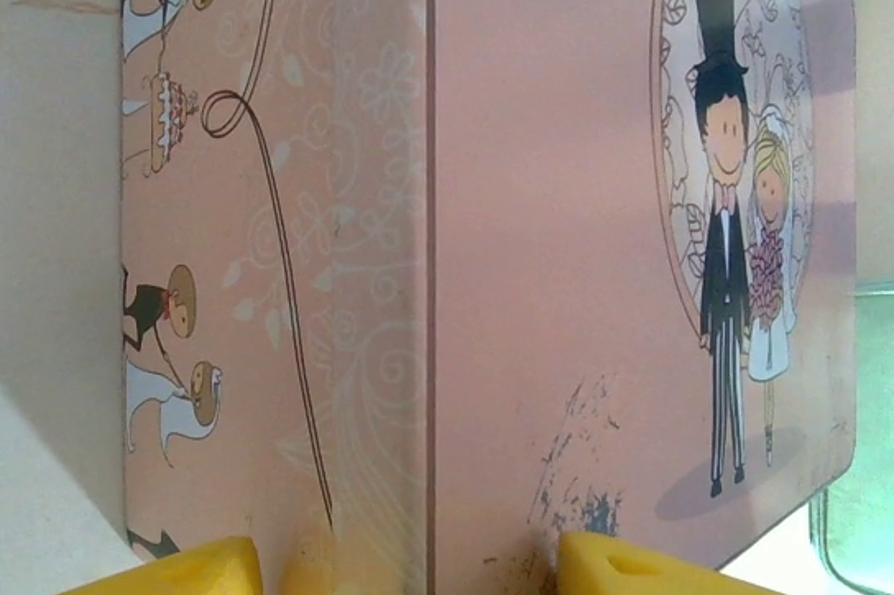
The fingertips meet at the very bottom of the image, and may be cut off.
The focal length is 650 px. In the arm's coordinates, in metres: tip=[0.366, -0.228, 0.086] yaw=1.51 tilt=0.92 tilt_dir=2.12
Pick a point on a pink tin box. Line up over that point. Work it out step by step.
Pink tin box: at (589, 230)
Going straight down, the gripper lands at: (402, 569)
Error right in the picture ≈ 0.021 m
Error up in the picture ≈ 0.049 m
Picture right, in the arm's axes = (cos(yaw), sin(yaw)) = (cos(1.51), sin(1.51)) = (0.061, 0.998)
Picture up, in the arm's axes = (-sin(yaw), cos(yaw)) = (-0.998, 0.061)
Move = error right * picture right + error up * picture up = 0.021 * (0.061, 0.998) + 0.049 * (-0.998, 0.061) = (-0.048, 0.024) m
New position = tip + move = (0.366, -0.228) + (-0.048, 0.024) = (0.318, -0.204) m
Distance to move = sqrt((-0.048)^2 + 0.024^2) = 0.054 m
Lined up before the move (within 0.02 m)? 0.054 >= 0.02, so no
